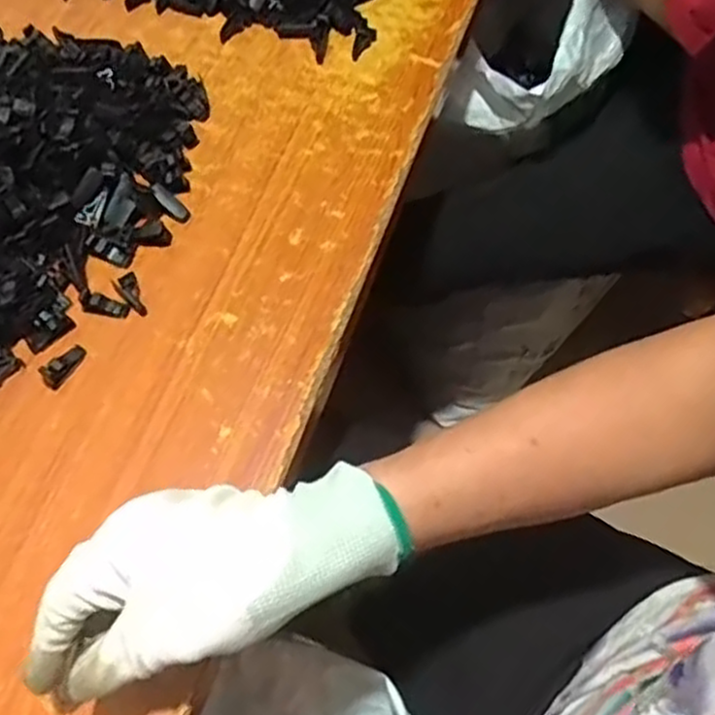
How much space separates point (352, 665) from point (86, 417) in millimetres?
230

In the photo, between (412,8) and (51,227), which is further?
(412,8)

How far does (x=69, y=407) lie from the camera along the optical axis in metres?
0.45

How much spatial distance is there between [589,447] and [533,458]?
2.5 cm

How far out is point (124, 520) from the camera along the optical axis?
0.33 metres

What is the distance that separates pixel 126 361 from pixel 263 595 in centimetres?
21.3

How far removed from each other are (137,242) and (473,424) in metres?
0.28

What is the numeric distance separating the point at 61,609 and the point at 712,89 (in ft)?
2.09

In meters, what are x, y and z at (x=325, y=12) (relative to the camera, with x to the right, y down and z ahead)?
(-0.025, -0.270, 0.589)

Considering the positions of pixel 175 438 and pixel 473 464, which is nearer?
pixel 473 464

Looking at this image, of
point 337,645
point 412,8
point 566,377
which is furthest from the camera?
point 412,8

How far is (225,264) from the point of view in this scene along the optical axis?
0.50m

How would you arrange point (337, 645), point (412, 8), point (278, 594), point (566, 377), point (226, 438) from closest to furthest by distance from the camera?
1. point (278, 594)
2. point (566, 377)
3. point (226, 438)
4. point (337, 645)
5. point (412, 8)

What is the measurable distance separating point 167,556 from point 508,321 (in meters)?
0.72

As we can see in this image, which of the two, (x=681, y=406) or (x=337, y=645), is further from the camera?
(x=337, y=645)

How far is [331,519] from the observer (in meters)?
0.32

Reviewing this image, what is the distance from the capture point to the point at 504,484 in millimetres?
333

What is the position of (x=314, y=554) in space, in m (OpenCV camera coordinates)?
(-0.018, 0.081, 0.311)

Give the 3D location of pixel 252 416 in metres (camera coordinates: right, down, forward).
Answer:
(-0.062, 0.035, 0.446)

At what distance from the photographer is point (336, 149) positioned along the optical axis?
1.758ft

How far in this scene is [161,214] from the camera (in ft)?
1.67

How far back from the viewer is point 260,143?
54.5 centimetres

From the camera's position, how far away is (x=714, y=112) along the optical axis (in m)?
0.67
